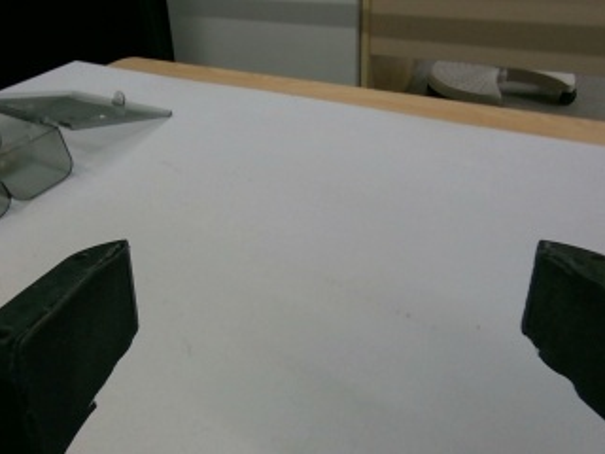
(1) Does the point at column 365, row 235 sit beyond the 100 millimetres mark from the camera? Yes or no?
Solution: yes
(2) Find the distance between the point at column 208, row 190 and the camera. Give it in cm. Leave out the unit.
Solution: 33.1
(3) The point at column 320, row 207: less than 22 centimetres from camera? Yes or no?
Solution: no
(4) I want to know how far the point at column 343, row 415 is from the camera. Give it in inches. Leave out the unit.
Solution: 7.3
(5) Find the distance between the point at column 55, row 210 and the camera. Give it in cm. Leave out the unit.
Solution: 32.2
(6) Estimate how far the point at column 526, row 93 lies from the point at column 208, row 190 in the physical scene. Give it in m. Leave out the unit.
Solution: 1.809
